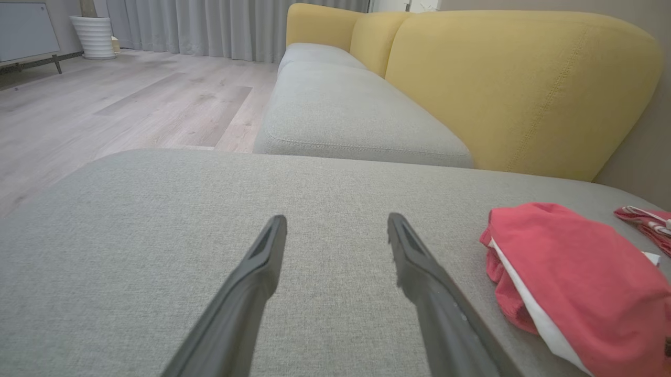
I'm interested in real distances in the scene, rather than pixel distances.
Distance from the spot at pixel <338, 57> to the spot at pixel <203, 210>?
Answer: Roughly 1.894 meters
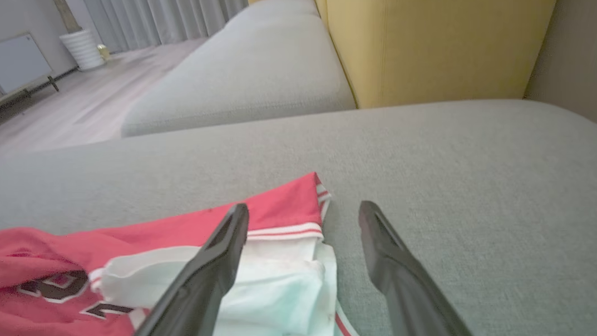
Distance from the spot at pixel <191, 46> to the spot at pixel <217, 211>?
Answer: Roughly 3.505 meters
